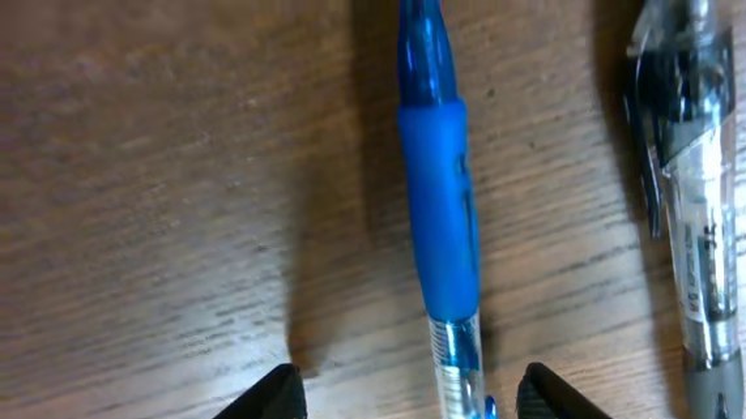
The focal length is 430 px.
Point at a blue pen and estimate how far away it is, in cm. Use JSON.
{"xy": [438, 223], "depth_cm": 7.4}
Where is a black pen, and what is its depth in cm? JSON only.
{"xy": [694, 223], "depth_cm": 7.8}
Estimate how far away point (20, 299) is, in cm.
8.9
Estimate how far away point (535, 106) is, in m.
0.08
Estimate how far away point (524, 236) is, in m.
0.09
